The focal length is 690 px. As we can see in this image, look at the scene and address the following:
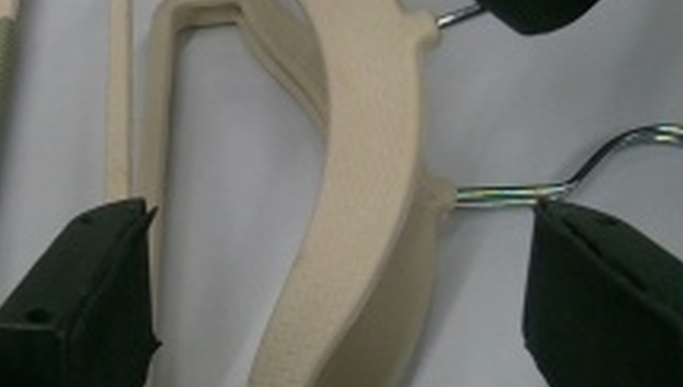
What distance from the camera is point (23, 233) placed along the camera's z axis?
17.2 cm

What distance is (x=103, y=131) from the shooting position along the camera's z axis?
18.8 cm

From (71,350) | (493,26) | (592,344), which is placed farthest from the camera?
(493,26)

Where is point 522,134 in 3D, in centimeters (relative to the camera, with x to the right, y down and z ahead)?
(4.6, -1.5, 18.3)

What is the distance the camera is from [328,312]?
0.12 m

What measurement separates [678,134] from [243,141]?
11.0 centimetres

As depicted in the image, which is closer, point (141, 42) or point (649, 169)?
point (649, 169)

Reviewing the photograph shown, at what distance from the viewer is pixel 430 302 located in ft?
0.52

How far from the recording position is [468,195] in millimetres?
173

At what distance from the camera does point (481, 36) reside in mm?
201

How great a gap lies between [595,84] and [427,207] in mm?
63

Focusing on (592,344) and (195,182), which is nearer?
(592,344)

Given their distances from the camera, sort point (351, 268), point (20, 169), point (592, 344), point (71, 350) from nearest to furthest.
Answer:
point (71, 350)
point (592, 344)
point (351, 268)
point (20, 169)

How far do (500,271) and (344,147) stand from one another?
0.06 meters

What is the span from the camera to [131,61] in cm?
20.2

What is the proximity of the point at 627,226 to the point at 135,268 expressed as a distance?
0.07m

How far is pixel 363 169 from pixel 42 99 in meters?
0.12

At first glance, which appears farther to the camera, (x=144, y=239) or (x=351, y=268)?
(x=351, y=268)

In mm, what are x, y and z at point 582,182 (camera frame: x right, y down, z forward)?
(58, -3, 175)

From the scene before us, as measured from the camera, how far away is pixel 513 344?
154 millimetres

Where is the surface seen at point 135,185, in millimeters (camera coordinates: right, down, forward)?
(-55, -2, 178)

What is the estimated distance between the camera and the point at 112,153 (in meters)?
0.18

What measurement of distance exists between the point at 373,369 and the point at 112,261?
0.244 feet
